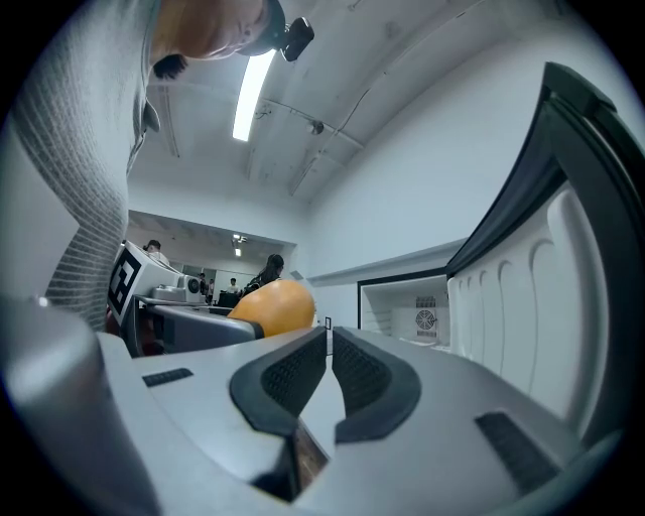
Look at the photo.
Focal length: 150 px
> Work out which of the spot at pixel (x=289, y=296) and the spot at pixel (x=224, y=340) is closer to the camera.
spot at pixel (x=224, y=340)
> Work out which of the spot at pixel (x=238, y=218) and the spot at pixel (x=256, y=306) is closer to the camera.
spot at pixel (x=256, y=306)
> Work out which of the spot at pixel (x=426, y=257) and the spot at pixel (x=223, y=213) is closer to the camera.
spot at pixel (x=426, y=257)
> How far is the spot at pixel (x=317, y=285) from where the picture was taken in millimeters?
2464
